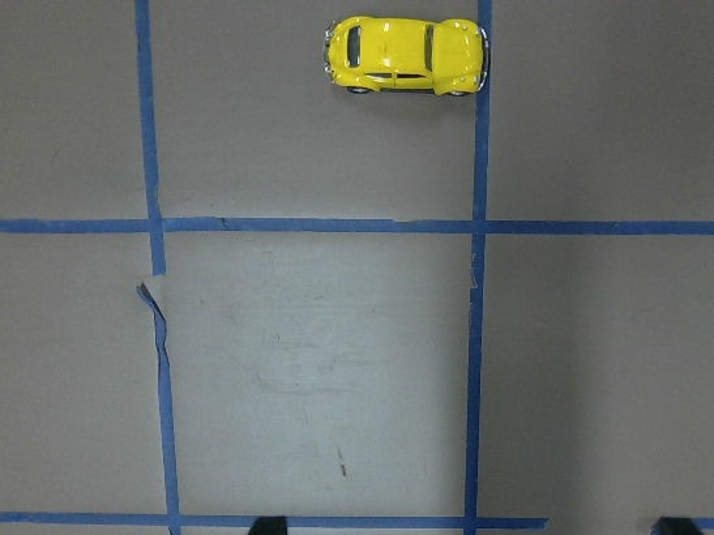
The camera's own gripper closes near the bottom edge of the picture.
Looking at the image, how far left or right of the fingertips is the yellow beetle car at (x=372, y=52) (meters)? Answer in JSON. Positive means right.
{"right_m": -0.047}

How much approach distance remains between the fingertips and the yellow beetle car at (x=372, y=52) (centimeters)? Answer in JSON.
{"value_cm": 26.5}

